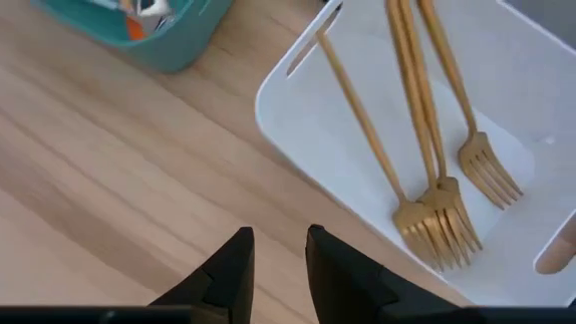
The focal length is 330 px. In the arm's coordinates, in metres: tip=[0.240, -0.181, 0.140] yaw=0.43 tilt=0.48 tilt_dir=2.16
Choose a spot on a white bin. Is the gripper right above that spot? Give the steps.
White bin: pixel (517, 63)
Going straight down, the gripper lands at: (282, 225)
Error right in the image ~ 0.139 m
Error up in the image ~ 0.096 m
Image right, in the arm's axes = (cos(yaw), sin(yaw)) = (cos(0.43), sin(0.43)) = (0.909, 0.417)
Image up, in the arm's axes = (-sin(yaw), cos(yaw)) = (-0.417, 0.909)
Move = error right * image right + error up * image up = 0.139 * (0.909, 0.417) + 0.096 * (-0.417, 0.909) = (0.086, 0.145) m
Goal = tip + move = (0.240, -0.181) + (0.086, 0.145) = (0.326, -0.036) m
Distance to move = sqrt(0.086**2 + 0.145**2) = 0.169 m
Lined up (within 0.02 m)? 0.169 >= 0.02, so no
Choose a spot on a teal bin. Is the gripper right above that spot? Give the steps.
Teal bin: pixel (173, 46)
Going straight down, the gripper lands at: (282, 225)
Error right in the image ~ -0.070 m
Error up in the image ~ 0.118 m
Image right, in the arm's axes = (cos(yaw), sin(yaw)) = (cos(0.43), sin(0.43)) = (0.909, 0.417)
Image up, in the arm's axes = (-sin(yaw), cos(yaw)) = (-0.417, 0.909)
Move = error right * image right + error up * image up = -0.070 * (0.909, 0.417) + 0.118 * (-0.417, 0.909) = (-0.113, 0.078) m
Goal = tip + move = (0.240, -0.181) + (-0.113, 0.078) = (0.127, -0.103) m
Distance to move = sqrt((-0.113)**2 + 0.078**2) = 0.137 m
Lined up (within 0.02 m)? 0.137 >= 0.02, so no
